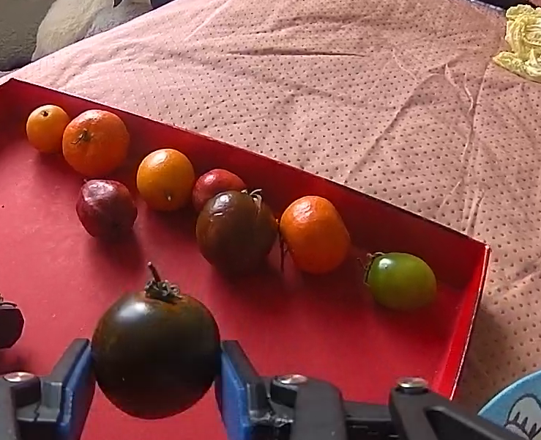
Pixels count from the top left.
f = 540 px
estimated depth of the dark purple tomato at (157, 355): 12.3 cm
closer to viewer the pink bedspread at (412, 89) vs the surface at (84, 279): the surface at (84, 279)
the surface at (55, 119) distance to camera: 32.5 cm
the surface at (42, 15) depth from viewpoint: 103.6 cm
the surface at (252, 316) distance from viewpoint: 26.3 cm
